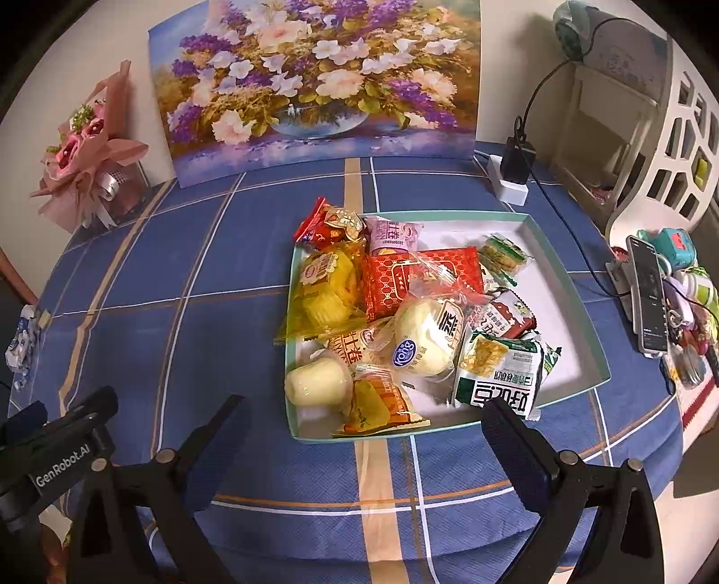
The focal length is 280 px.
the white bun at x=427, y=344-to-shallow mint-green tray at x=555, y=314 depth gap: 0.07 m
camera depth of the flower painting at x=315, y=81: 0.33 m
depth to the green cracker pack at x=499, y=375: 0.17 m
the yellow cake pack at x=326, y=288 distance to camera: 0.21 m
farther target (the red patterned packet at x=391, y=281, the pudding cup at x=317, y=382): the red patterned packet
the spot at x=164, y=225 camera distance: 0.38 m
